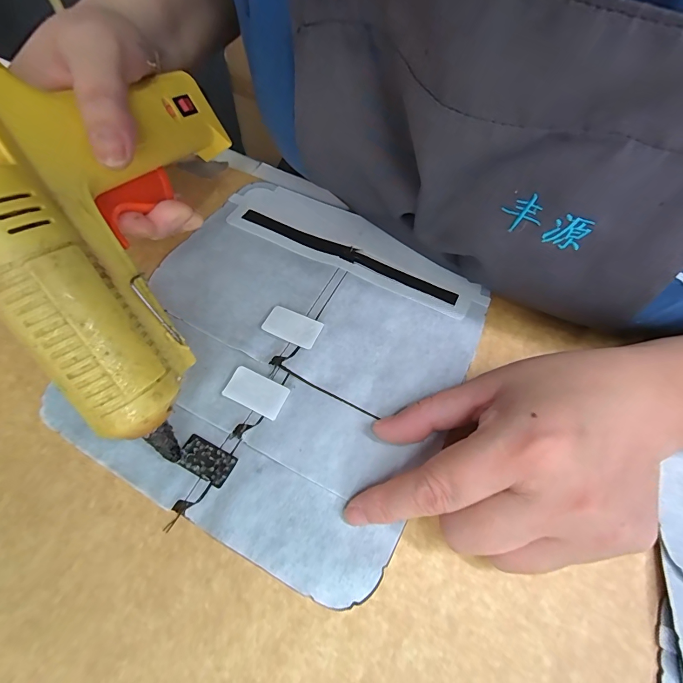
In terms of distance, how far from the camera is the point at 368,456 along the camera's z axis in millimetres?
189

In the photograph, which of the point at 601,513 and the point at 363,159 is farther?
the point at 363,159

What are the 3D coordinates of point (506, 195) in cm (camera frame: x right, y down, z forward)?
(7.6, -6.7, 16.9)

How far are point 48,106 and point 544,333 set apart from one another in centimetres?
27.6

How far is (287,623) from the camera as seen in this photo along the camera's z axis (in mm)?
156

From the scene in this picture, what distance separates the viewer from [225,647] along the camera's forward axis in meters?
0.152

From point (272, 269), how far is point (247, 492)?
0.135 metres

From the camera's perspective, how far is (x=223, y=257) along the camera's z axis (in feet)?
0.795

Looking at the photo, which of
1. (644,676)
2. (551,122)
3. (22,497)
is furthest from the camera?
(22,497)

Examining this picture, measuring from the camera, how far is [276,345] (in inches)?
8.43

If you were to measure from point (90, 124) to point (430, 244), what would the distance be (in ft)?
0.560

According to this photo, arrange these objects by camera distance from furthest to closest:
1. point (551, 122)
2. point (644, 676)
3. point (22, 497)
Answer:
point (22, 497), point (644, 676), point (551, 122)

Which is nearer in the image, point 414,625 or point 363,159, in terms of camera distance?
point 414,625

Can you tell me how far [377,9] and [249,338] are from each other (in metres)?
0.164

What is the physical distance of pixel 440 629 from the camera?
0.157m

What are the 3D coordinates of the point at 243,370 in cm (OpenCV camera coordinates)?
(-5.4, 1.6, 20.3)

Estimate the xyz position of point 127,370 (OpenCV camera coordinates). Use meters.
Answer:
(-0.087, 0.012, 0.150)

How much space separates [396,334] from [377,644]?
14.8 cm

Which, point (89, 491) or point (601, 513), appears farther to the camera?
point (89, 491)

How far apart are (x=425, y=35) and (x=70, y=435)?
0.780ft

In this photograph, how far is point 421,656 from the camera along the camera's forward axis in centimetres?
15.2

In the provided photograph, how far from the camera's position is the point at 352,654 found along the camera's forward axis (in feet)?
0.499

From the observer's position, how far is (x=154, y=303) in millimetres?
175
